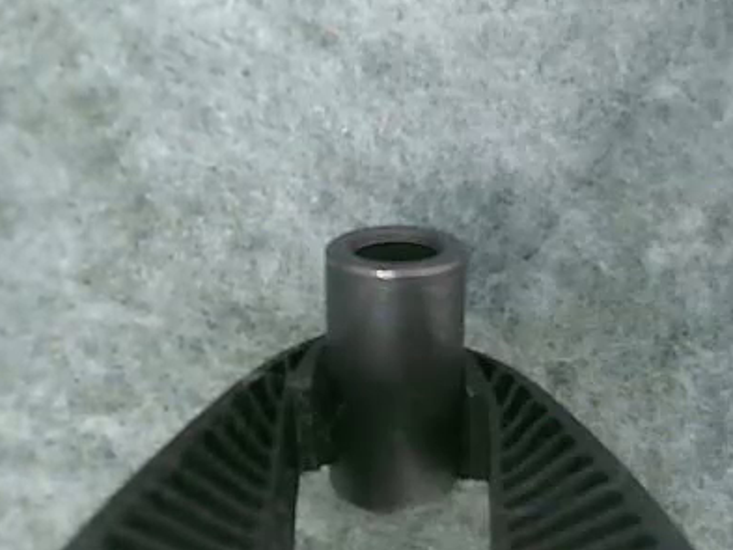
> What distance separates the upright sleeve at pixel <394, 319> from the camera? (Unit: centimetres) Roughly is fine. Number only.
11
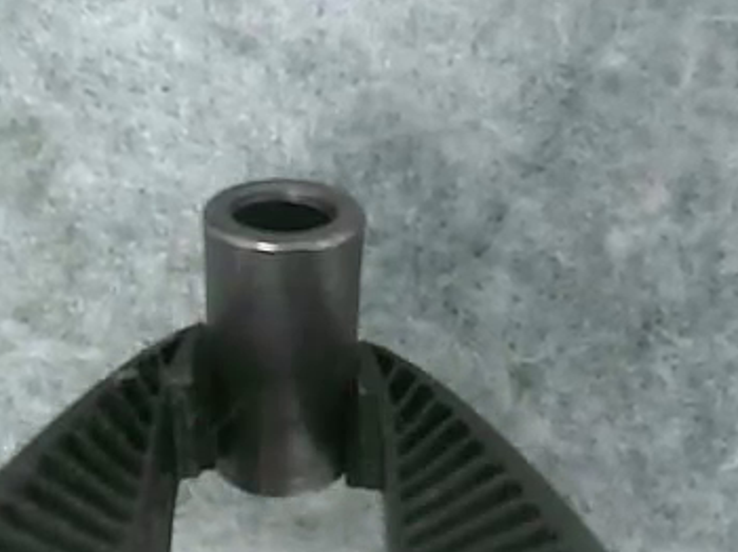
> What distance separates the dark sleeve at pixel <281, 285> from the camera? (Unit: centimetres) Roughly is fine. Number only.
11
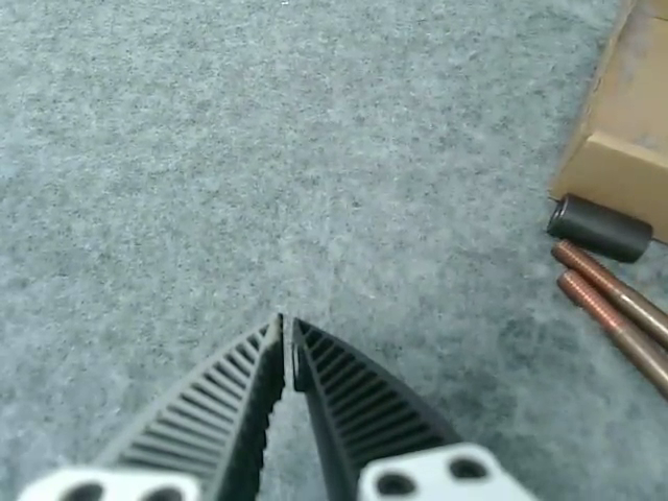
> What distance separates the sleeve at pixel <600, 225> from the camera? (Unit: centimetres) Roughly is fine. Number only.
18
